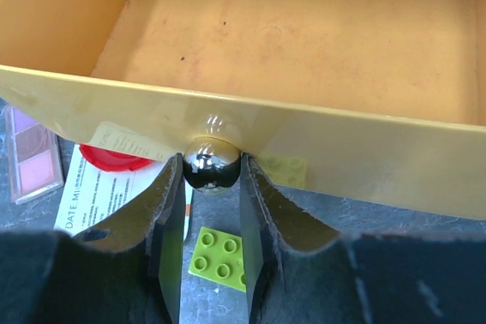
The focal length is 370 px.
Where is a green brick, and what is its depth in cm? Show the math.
Pixel: (215, 265)
Edge pixels: (216, 282), (231, 234)
Span in pixels = sqrt((231 - 216)**2 + (282 - 234)**2) = 50 px
True span ~ 3.2 cm
Depth = focal length * true span / span in pixels = 370 * 3.2 / 50 = 23.7 cm
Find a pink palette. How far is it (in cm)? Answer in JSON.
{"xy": [33, 155], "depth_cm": 33.1}
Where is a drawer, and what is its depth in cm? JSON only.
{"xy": [357, 44], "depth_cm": 19.8}
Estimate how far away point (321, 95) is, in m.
0.19
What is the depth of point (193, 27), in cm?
22.4
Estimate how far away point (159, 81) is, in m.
0.21
